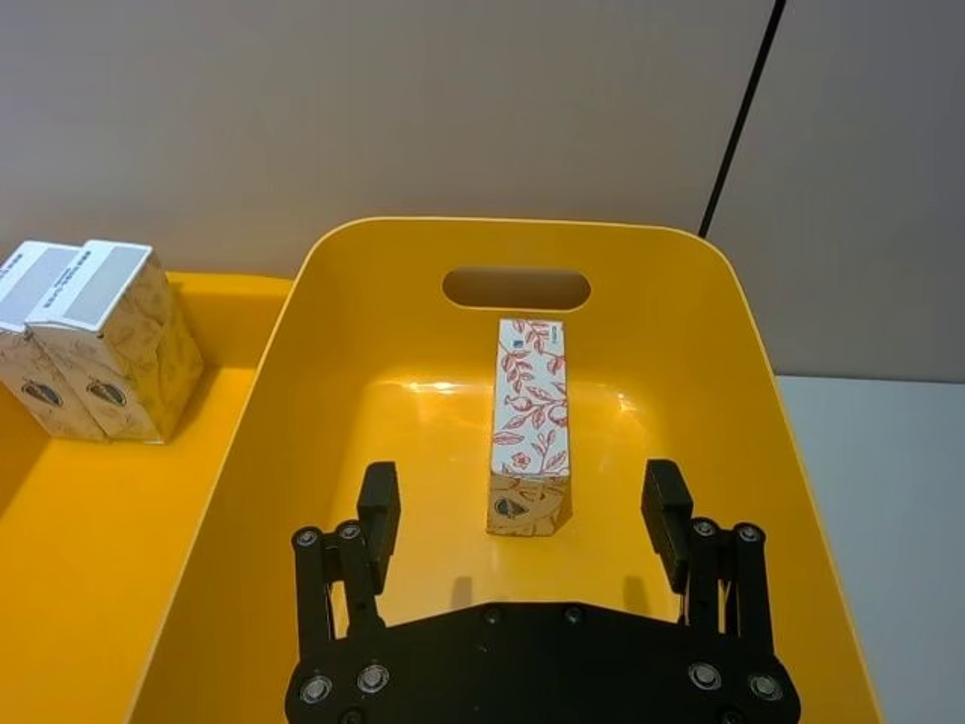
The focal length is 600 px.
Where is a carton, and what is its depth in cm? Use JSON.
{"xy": [529, 427], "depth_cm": 28.0}
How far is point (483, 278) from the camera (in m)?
0.33
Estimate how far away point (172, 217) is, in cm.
32.3
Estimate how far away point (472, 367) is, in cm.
37.2
